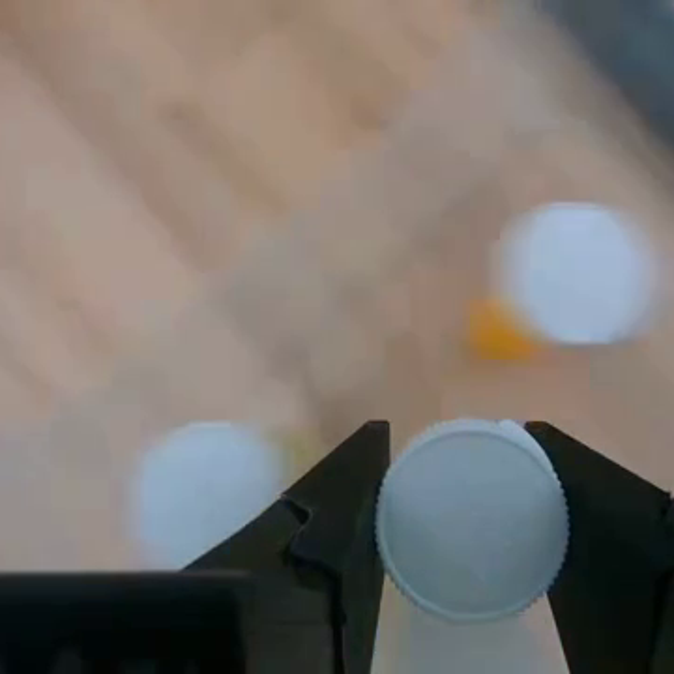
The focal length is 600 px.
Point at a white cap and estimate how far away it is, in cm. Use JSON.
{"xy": [470, 504], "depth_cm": 6.8}
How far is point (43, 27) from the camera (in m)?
0.172
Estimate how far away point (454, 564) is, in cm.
6.7
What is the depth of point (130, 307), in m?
0.160
